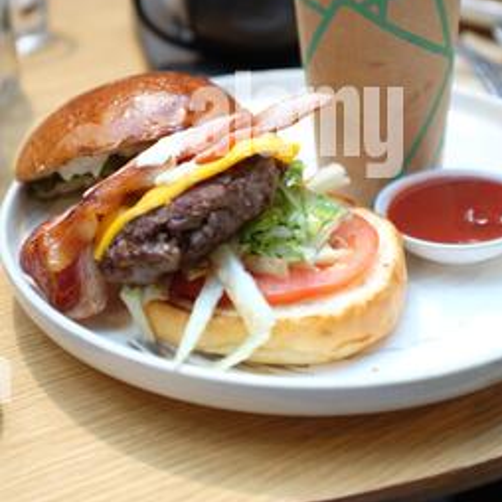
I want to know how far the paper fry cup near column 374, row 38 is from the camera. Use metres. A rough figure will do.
Approximately 0.67 metres.

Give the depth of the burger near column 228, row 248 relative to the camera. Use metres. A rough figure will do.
Approximately 0.59 metres.

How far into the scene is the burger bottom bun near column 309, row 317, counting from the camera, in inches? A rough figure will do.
Approximately 22 inches.

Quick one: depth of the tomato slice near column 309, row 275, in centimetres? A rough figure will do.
Approximately 59 centimetres.

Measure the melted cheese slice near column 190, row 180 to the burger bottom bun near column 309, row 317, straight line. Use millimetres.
Approximately 73 millimetres.

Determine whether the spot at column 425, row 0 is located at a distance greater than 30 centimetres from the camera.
Yep.

